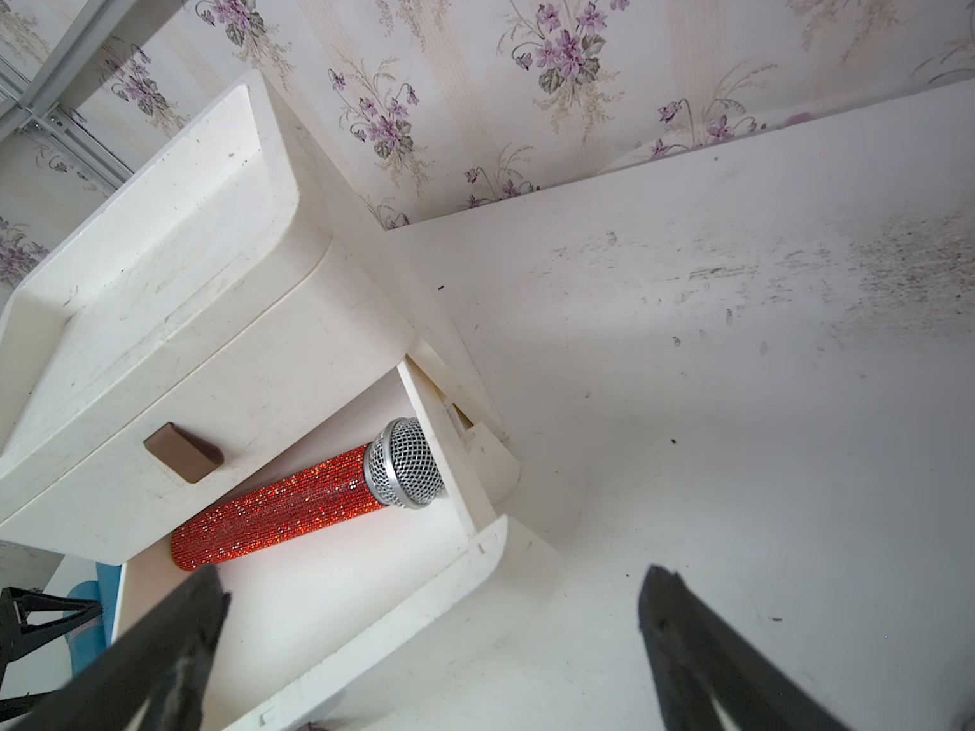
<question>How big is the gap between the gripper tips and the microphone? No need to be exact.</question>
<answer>Approximately 158mm.</answer>
